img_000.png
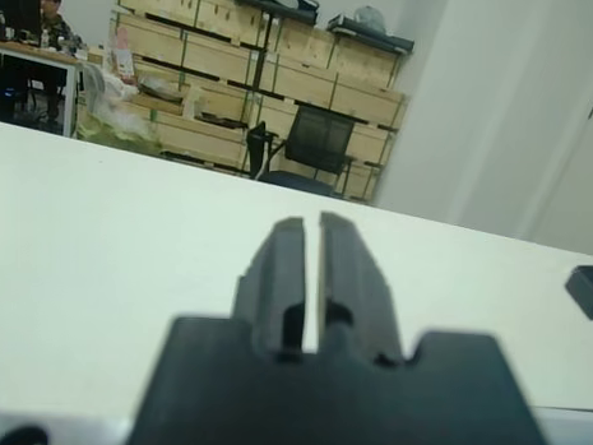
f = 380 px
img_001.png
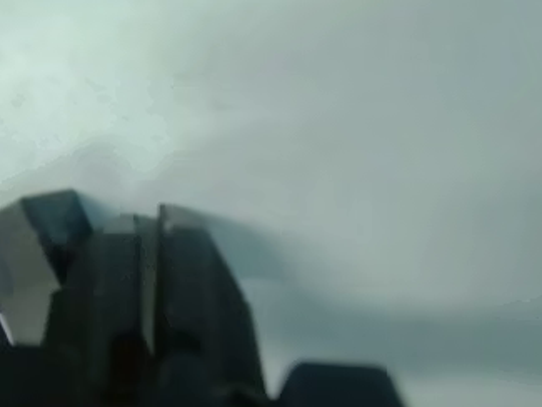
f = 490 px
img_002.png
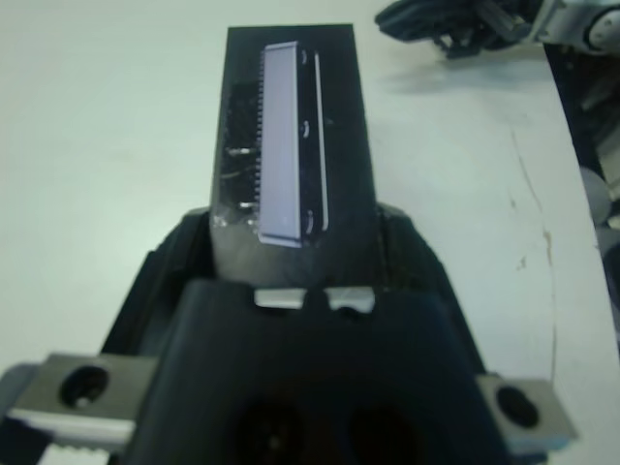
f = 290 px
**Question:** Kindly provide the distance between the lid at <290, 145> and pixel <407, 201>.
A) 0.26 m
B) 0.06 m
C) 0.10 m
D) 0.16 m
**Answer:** D) 0.16 m

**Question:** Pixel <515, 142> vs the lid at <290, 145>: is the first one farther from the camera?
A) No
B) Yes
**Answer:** B) Yes

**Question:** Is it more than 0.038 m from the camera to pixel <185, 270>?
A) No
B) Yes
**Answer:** B) Yes

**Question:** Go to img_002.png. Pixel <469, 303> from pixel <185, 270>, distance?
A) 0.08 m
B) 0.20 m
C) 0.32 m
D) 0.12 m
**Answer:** B) 0.20 m

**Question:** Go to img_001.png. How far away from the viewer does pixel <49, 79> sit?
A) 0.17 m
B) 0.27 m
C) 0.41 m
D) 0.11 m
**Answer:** D) 0.11 m

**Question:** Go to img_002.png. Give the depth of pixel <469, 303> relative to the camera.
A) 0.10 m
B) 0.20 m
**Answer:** B) 0.20 m

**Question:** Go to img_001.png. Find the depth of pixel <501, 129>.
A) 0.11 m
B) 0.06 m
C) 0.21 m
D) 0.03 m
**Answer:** A) 0.11 m

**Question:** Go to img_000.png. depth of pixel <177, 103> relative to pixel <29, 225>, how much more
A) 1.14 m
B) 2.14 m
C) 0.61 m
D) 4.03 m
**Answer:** B) 2.14 m

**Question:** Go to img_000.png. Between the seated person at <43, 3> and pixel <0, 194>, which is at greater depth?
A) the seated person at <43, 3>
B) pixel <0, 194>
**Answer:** A) the seated person at <43, 3>

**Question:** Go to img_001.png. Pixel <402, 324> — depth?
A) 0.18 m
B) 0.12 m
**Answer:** B) 0.12 m

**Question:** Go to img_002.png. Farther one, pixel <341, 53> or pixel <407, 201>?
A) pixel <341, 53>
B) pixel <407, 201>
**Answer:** B) pixel <407, 201>

